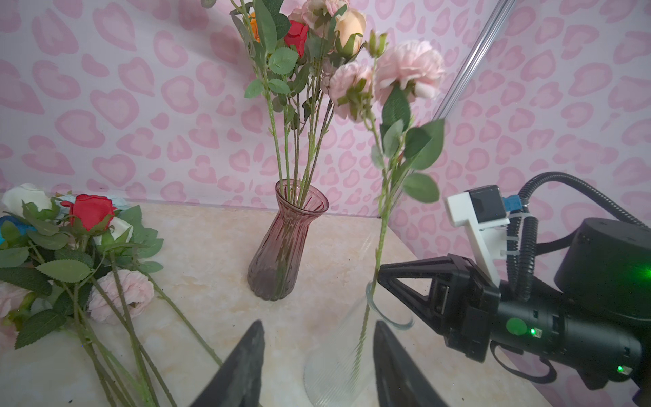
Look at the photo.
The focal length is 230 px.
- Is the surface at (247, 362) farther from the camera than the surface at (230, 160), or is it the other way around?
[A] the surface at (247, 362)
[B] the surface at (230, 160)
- [B]
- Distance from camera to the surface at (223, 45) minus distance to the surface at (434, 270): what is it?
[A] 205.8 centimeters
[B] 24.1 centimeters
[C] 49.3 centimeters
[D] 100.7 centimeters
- [B]
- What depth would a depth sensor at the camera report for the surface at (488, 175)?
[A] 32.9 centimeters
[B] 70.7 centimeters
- [B]
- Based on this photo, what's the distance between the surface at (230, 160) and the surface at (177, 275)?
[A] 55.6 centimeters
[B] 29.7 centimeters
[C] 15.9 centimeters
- [B]
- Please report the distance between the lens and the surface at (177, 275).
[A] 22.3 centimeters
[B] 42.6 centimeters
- [B]
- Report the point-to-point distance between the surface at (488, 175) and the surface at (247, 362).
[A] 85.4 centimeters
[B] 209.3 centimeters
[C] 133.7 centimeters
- [A]
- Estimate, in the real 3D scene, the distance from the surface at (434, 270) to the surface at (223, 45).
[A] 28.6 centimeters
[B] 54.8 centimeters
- [B]
